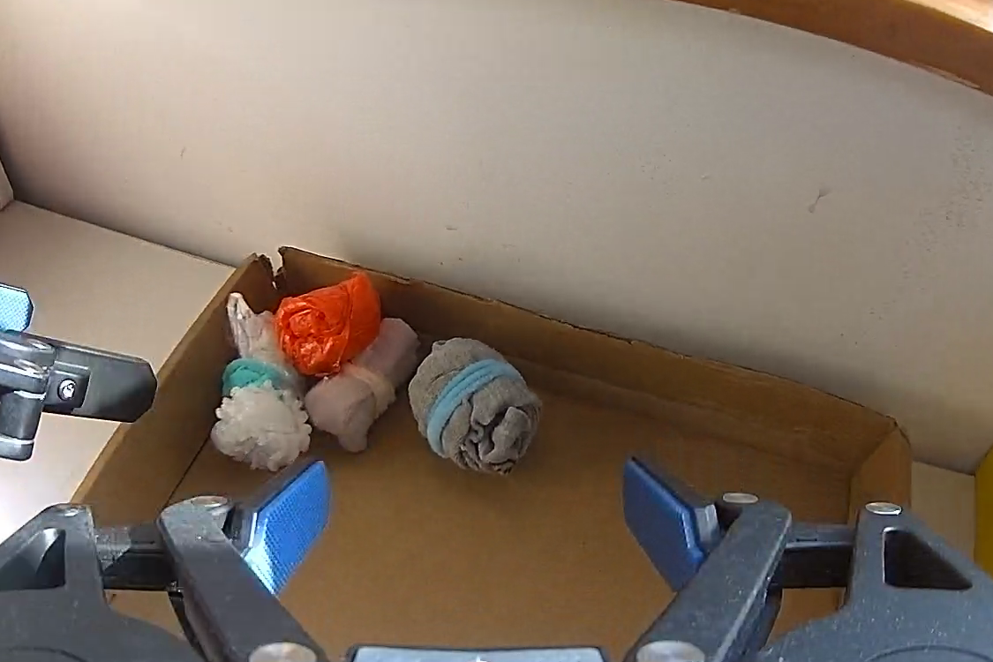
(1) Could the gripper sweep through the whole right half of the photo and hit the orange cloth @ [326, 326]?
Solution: no
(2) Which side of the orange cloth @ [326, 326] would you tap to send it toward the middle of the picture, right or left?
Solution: left
